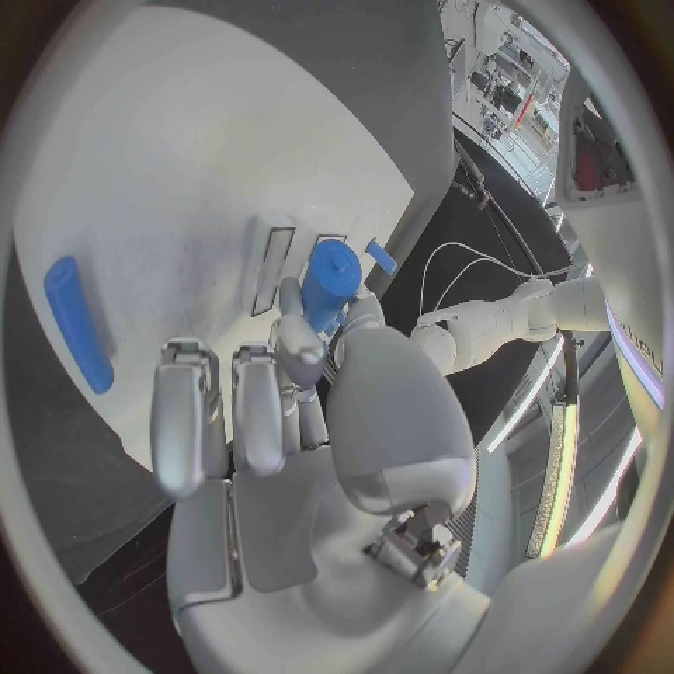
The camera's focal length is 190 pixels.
Query: distance camera pixel 273,214
1) 2.5cm
2) 4.9cm
3) 9.7cm
4) 19.3cm
Result: 3)
Query: What is the Euclidean distance between pixel 480,197 and pixel 273,214?
1) 151.6cm
2) 309.4cm
3) 631.4cm
4) 74.3cm
Result: 4)
Query: If I drew a straight line from pixel 486,458 to pixel 458,257, how long would it be?
1) 746.1cm
2) 1351.5cm
3) 411.9cm
4) 227.4cm
Result: 4)
Query: From the viewpoint of this shot, is pixel 447,253 under 25cm away?
1) No
2) Yes
Result: 1)
Query: Let me know the depth of pixel 466,334.
1) 30.1cm
2) 16.2cm
Result: 1)
Query: Which is farther out, pixel 486,458 or pixel 480,197?
1) pixel 480,197
2) pixel 486,458
Result: 2)
Query: Which is farther out, pixel 458,257 or pixel 336,157?
1) pixel 458,257
2) pixel 336,157
Result: 1)
